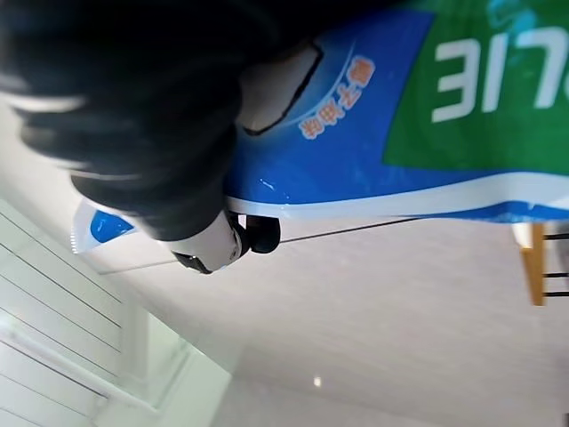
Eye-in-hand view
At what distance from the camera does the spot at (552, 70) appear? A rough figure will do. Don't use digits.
Six centimetres.

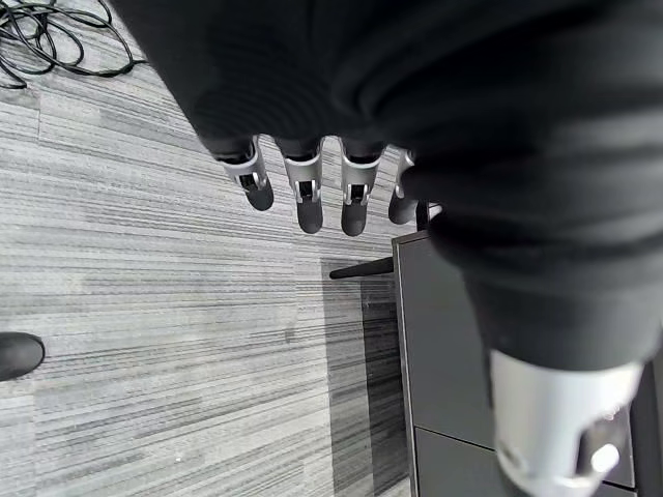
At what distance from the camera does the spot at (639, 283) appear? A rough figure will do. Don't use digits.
Five centimetres.

